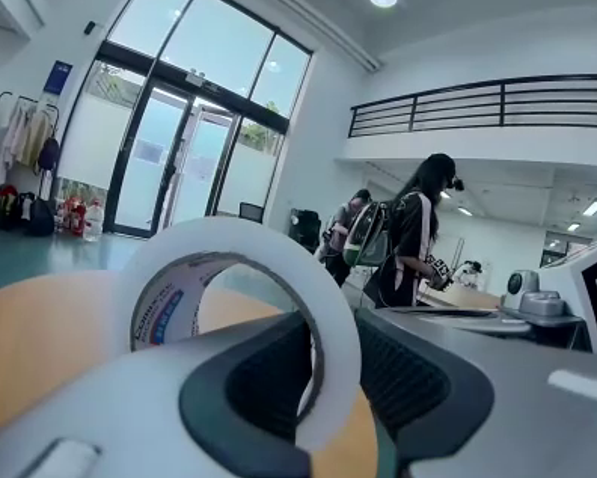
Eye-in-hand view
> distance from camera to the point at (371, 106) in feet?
13 feet.
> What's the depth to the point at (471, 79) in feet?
8 feet.
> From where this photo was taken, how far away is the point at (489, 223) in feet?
17 feet.
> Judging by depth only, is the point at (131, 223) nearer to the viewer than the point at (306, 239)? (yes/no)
Yes.
